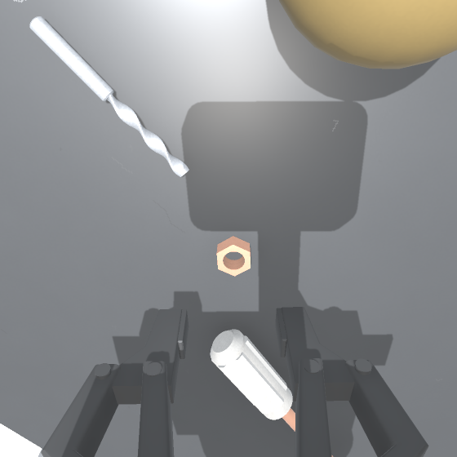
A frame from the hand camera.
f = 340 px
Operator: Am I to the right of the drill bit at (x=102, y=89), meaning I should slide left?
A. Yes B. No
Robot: A.
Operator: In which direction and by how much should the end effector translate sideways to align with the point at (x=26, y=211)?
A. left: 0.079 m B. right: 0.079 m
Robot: A.
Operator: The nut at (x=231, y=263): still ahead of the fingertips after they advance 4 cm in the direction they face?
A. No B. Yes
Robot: A.
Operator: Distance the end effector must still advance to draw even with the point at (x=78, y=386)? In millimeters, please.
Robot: 20 mm
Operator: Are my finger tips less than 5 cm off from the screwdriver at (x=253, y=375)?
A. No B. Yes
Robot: B.
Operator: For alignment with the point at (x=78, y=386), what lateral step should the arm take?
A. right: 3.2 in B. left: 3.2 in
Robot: B.
